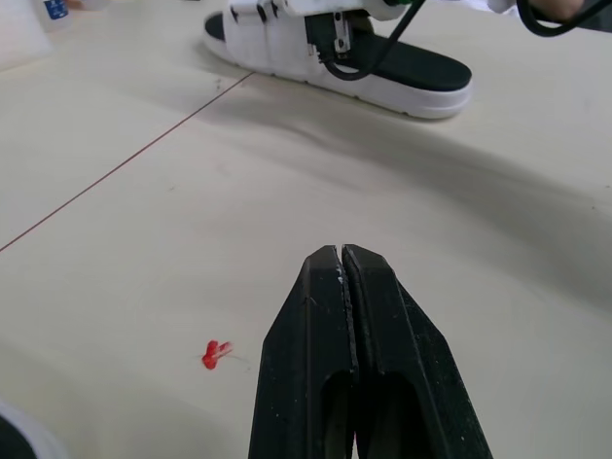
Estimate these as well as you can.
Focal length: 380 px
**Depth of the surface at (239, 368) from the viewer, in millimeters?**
Depth: 151 millimeters.

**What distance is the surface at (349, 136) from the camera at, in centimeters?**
It's about 27.3 centimeters away.

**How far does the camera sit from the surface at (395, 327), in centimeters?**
It's about 6.5 centimeters away.

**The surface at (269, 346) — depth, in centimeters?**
The camera is 6.6 centimeters from the surface at (269, 346).

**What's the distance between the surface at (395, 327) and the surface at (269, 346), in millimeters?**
My estimate is 22 millimeters.

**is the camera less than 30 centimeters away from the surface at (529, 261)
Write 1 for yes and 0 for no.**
1

